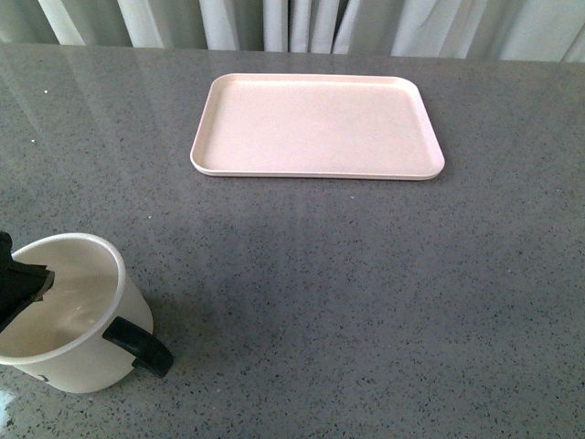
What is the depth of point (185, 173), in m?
0.43
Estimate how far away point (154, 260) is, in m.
0.36
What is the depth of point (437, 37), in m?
0.61
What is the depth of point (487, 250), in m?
0.37
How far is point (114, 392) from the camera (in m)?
0.28
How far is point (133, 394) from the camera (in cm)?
27.8
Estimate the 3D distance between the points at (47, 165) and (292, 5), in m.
0.45
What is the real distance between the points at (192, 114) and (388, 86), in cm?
31.0
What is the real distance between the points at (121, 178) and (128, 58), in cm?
30.8
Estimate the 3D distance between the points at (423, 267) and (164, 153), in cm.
34.1
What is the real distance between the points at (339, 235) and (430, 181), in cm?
14.3
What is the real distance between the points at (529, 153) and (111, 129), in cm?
56.4
